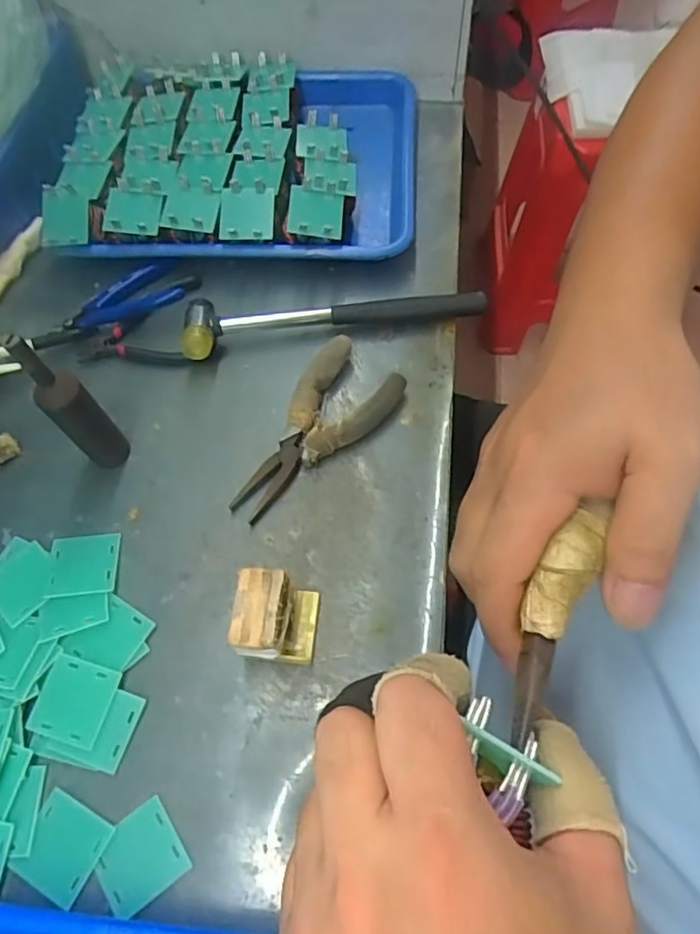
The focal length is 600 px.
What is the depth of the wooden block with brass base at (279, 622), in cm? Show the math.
Edges: (273, 568), (273, 660)
True size parallel to the image plane: about 5.8 cm
Apparent size = 660 - 568 = 92 px
Distance from the camera = focal length * true size / apparent size = 600 * 5.8 / 92 = 37.8 cm
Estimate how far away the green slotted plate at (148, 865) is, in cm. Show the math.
Edges: (102, 889), (176, 830)
True size parallel to the image plane: about 5.5 cm
Apparent size = sqrt((176 - 102)^2 + (889 - 830)^2) = 95 px
Distance from the camera = focal length * true size / apparent size = 600 * 5.5 / 95 = 34.7 cm
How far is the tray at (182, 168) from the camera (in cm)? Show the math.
Edges: (44, 186), (416, 189)
True size parallel to the image plane: about 34.9 cm
Apparent size = sqrt((416 - 44)^2 + (189 - 186)^2) = 372 px
Distance from the camera = focal length * true size / apparent size = 600 * 34.9 / 372 = 56.3 cm
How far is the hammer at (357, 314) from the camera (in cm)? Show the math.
Edges: (183, 320), (482, 314)
True size parallel to the image plane: about 24.7 cm
Apparent size = sqrt((482 - 183)^2 + (320 - 314)^2) = 299 px
Distance from the camera = focal length * true size / apparent size = 600 * 24.7 / 299 = 49.6 cm
